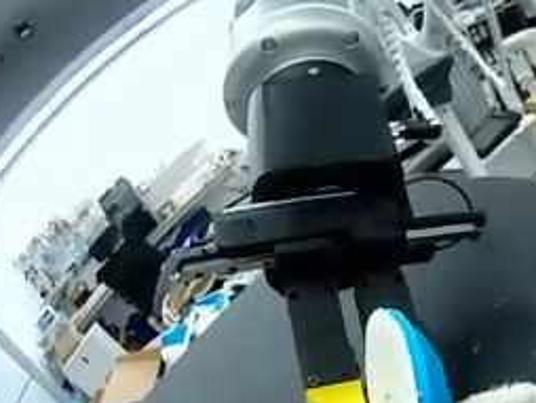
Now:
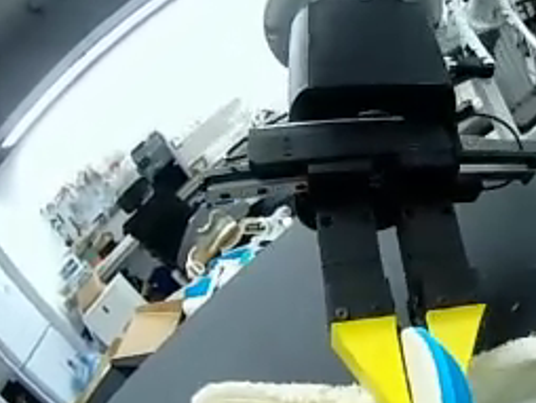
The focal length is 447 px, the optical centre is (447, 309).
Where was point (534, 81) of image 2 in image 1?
[491, 104]
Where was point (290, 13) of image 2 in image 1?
[246, 89]
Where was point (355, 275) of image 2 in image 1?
[323, 344]
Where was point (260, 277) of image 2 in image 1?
[235, 327]
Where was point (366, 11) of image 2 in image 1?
[316, 88]
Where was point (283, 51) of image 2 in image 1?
[242, 123]
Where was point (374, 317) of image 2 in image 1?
[342, 382]
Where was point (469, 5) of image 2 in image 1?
[422, 34]
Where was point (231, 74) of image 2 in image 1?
[192, 117]
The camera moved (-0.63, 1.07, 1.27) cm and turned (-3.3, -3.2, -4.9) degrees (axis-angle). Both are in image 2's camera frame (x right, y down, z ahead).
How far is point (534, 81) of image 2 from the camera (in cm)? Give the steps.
In image 1: (491, 104)
Lens distortion: too large to triangulate
Estimated depth ≈ 180.3 cm
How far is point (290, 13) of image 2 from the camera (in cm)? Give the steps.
In image 1: (246, 89)
Lens distortion: too large to triangulate
Estimated depth ≈ 17.5 cm
